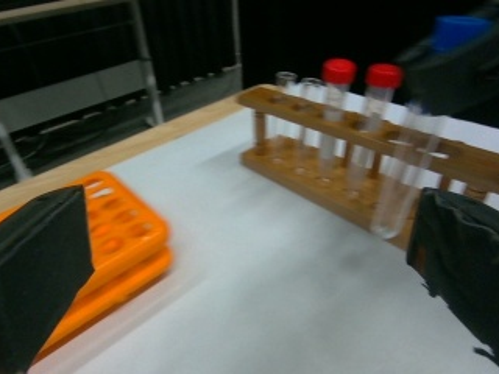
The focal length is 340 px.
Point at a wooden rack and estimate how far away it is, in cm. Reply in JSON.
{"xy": [490, 172], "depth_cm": 20.7}
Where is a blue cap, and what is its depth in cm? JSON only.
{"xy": [459, 28], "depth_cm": 13.4}
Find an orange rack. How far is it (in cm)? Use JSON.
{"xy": [133, 256], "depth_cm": 23.9}
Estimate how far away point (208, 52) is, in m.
2.46
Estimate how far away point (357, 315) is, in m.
0.23
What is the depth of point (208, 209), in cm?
34.1
